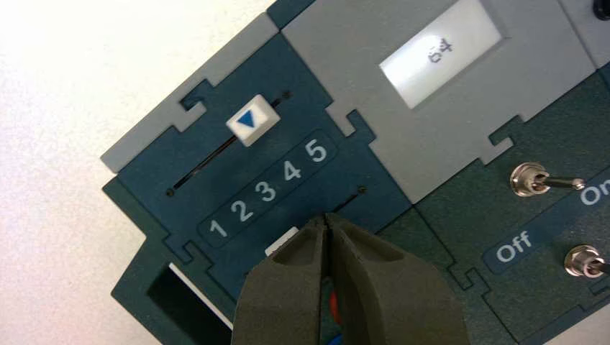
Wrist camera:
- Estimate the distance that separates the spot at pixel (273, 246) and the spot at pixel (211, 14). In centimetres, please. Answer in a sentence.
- The distance is about 16.2 cm.
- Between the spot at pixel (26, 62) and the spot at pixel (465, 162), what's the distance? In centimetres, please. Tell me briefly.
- About 28.7 cm.
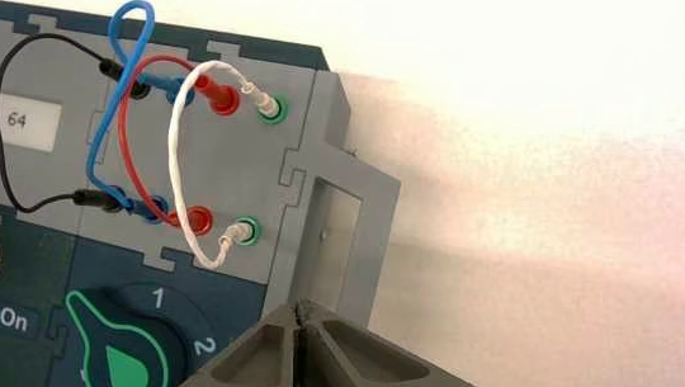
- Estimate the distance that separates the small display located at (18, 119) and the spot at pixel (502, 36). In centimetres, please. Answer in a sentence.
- The distance is about 27.0 cm.
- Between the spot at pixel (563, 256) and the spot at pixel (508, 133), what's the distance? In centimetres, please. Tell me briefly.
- About 7.5 cm.
